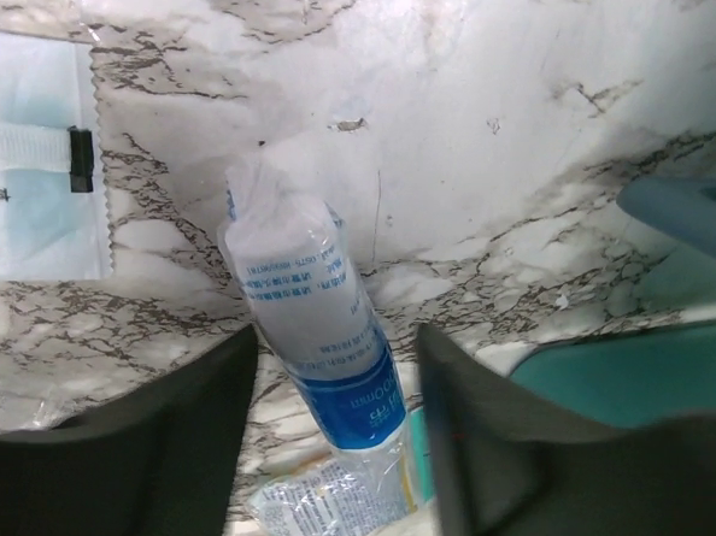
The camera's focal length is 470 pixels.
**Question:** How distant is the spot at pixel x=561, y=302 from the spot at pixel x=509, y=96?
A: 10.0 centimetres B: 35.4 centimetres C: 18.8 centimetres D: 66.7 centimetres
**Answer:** A

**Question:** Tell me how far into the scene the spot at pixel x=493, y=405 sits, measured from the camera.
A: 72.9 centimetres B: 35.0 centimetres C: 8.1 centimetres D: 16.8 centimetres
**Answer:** C

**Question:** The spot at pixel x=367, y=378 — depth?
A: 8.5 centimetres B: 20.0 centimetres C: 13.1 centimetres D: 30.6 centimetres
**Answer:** C

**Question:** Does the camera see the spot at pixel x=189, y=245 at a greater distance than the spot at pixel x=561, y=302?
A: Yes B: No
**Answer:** B

